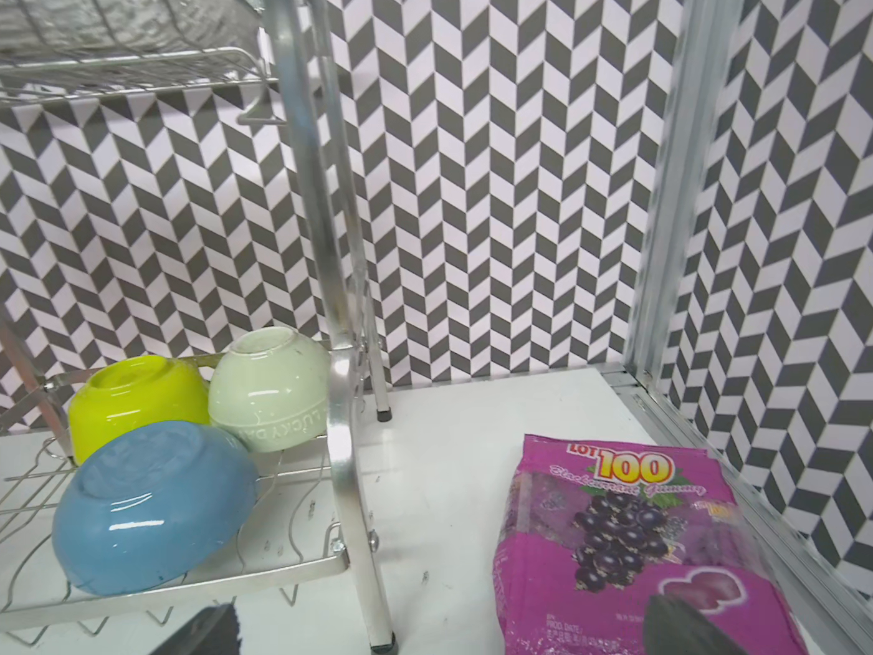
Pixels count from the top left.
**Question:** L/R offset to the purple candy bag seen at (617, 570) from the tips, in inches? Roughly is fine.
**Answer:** 4 in right

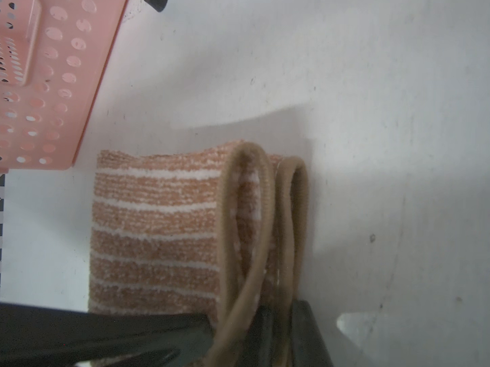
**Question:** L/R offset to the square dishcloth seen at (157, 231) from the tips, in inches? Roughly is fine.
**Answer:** 2 in left

